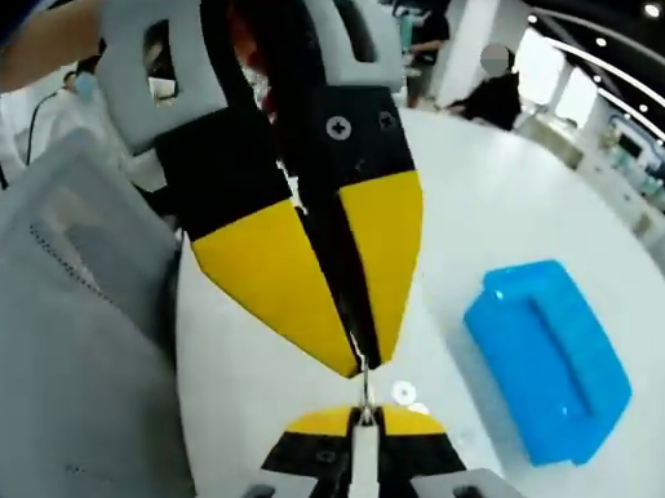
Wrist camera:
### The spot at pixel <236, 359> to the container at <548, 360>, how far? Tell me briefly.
Estimated: 27.1 cm.

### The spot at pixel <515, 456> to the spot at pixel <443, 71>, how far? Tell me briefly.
Estimated: 421.2 cm.

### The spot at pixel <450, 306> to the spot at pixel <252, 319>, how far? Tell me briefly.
Estimated: 16.8 cm.

